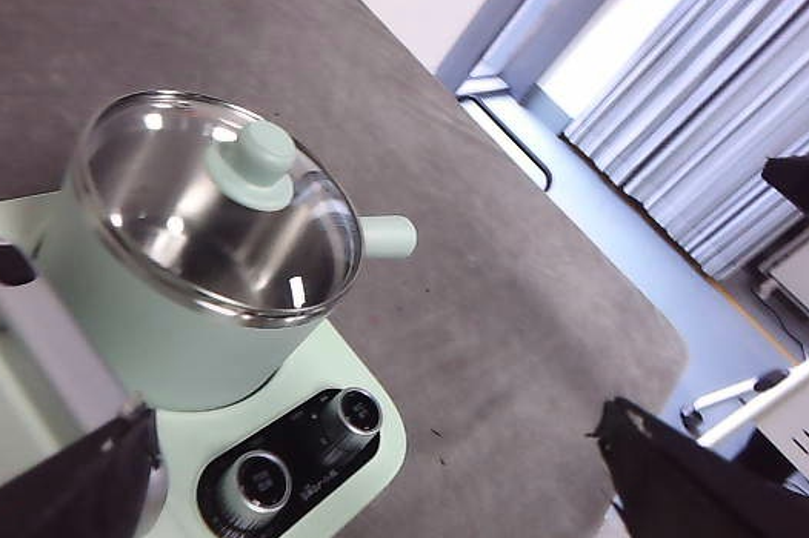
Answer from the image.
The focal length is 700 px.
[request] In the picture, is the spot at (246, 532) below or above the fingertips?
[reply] below
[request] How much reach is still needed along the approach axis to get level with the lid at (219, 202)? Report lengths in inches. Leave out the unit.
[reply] 9.1
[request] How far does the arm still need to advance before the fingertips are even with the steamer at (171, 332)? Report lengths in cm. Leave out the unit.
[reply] 18.9
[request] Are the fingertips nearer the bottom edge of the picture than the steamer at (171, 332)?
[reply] yes
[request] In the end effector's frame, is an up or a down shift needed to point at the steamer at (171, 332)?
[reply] down
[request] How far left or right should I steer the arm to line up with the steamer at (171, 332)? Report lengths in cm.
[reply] left: 9.9
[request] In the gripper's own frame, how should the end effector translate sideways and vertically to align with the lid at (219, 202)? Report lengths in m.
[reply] left: 0.082 / down: 0.026
